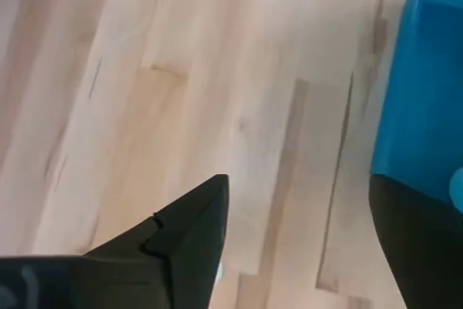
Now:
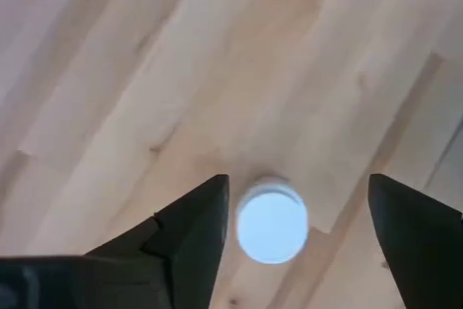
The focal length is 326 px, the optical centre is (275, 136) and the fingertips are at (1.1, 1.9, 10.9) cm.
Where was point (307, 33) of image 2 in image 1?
[182, 104]
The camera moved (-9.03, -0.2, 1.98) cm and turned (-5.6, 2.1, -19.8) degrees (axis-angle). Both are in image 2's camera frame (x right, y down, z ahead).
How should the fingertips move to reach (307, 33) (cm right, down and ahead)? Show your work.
In image 1: (182, 104)
Lens distortion: small
Corrected for the turn = (182, 104) rotated by (5.6, -2.1, 19.8) degrees = (190, 39)
Parallax in x = 190 − 307 = -117 px
Pixels from centre = 190 − 275 = -85 px
Depth = (focal length × move right − pixels from centre × move ahead) / parallax = (326 × (-9.03) − (-85) × 1.98) / (-117) = (-2943.78 − (-168.3)) / (-117) = -2775.48 / (-117) = 23.7 cm
Right of the camera = (x − centre x) × depth / focal length = (307 − 275) × 23.7 / 326 = 2.3 cm
Down from the camera = (y − centre y) × depth / focal length = (33 − 136) × 23.7 / 326 = -7.5 cm
From the fingertips = (right, down, depth) − fingertips = (2.3, -7.5, 23.7) − (1.1, 1.9, 10.9) = (1.2, -9.4, 12.8) cm
Would the fingertips close on that exact spot? no
